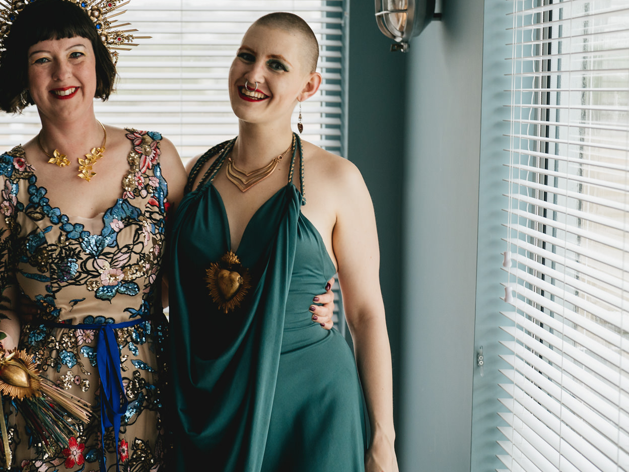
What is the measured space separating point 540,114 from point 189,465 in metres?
1.28

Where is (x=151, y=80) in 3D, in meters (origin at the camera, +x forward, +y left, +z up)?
(2.67, 0.65, 0.62)

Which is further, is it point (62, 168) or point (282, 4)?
point (282, 4)

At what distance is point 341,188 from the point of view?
5.68 ft

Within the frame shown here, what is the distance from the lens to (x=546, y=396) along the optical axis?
1758mm

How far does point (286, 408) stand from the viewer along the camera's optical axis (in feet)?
5.43

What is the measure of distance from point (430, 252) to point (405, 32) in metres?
0.73

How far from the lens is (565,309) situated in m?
1.67

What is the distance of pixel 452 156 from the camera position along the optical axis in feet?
7.10

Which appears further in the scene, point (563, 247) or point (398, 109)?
point (398, 109)

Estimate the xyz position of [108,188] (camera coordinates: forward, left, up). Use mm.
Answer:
(1735, 534, 124)

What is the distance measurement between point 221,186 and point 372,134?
1.09 metres

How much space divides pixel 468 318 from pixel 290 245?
694 millimetres

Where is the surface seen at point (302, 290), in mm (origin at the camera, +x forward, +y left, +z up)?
(1670, 30, -132)

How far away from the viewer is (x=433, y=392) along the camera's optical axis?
235cm

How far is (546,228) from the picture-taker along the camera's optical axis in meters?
1.88

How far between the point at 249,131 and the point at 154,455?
2.82 feet

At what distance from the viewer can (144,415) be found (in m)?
1.71

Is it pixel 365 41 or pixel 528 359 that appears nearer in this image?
pixel 528 359

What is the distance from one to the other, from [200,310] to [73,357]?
341mm

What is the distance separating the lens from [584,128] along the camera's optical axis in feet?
5.53
